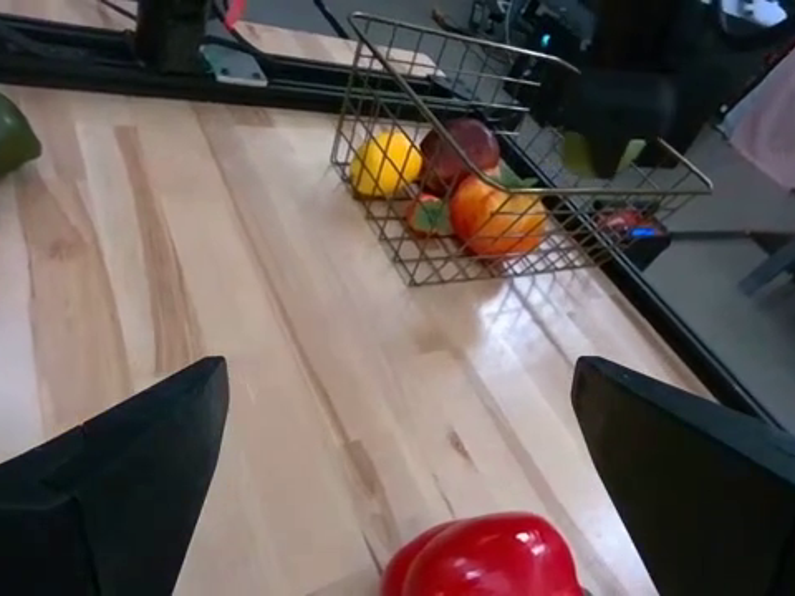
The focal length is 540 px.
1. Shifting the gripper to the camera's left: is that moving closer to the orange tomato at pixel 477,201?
no
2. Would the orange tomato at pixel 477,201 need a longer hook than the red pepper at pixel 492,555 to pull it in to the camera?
yes
